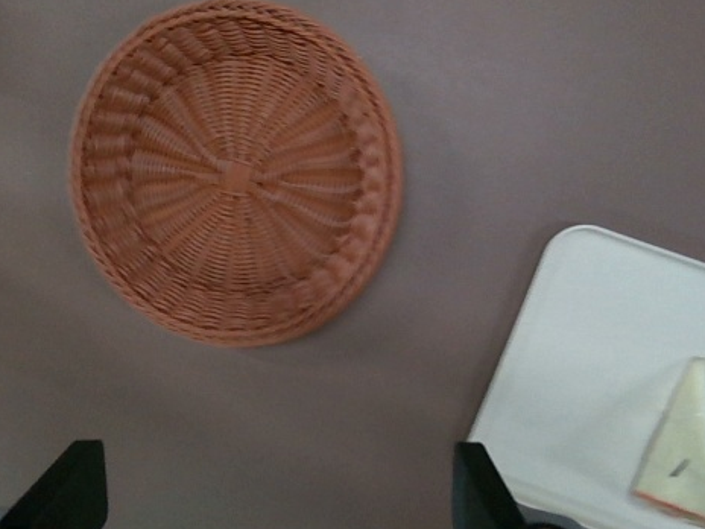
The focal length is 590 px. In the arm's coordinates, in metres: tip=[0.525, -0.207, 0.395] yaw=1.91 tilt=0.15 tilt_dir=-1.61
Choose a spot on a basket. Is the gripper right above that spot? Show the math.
Basket: at (237, 154)
Where the gripper would land: (368, 278)
Offset right in the image ~ -0.121 m
Offset up in the image ~ 0.107 m
Image right, in the arm's axes = (cos(yaw), sin(yaw)) = (cos(1.91), sin(1.91)) = (-0.333, 0.943)
Image up, in the arm's axes = (-sin(yaw), cos(yaw)) = (-0.943, -0.333)
Move = offset right * image right + offset up * image up = -0.121 * (-0.333, 0.943) + 0.107 * (-0.943, -0.333) = (-0.061, -0.150) m
New position = tip + move = (0.525, -0.207) + (-0.061, -0.150) = (0.464, -0.357) m
Distance to move = sqrt((-0.061)**2 + (-0.150)**2) = 0.162 m
Lined up (within 0.02 m)? 0.162 >= 0.02, so no
